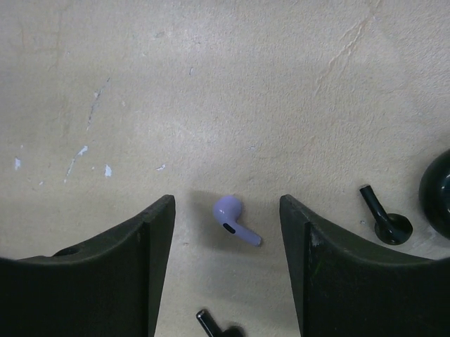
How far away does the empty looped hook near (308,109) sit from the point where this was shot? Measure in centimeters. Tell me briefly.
This image doesn't seem to have an empty looped hook in it.
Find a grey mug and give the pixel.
I don't see the grey mug anywhere in the frame.
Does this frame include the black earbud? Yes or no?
Yes
